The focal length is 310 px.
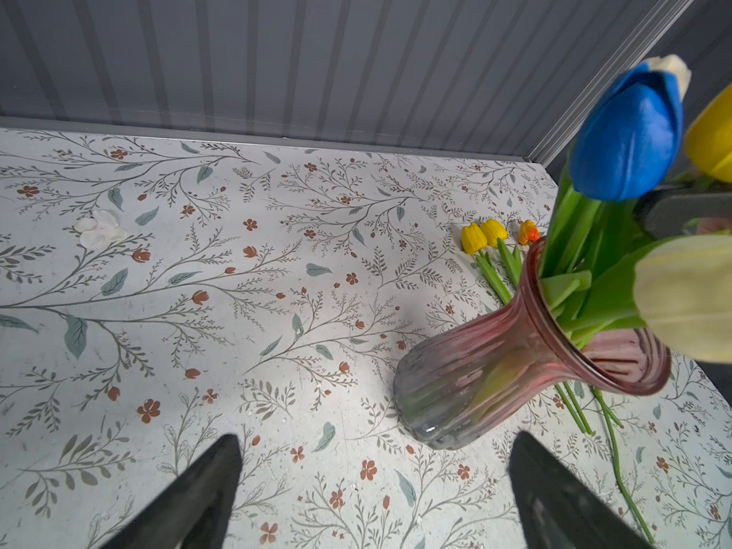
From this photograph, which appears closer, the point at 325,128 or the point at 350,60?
the point at 350,60

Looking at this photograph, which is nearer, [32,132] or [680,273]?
[680,273]

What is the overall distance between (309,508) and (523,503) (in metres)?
0.236

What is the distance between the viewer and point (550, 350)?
0.173 m

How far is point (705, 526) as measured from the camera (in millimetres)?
378

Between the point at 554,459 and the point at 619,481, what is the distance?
0.436m

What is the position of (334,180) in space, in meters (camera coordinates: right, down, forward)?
(-0.049, -0.136, 0.479)

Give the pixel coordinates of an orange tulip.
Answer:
[528,232]

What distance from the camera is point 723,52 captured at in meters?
0.494

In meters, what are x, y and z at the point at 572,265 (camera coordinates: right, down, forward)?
(0.111, -0.005, 0.162)

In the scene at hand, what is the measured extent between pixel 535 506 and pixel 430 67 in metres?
0.558

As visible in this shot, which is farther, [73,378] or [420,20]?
[420,20]

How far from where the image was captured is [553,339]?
0.157 m

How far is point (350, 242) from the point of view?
42.8 cm

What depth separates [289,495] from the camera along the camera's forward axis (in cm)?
26.4

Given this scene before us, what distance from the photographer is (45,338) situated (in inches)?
10.50

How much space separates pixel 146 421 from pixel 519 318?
30.0cm

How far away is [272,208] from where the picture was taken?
0.416 metres
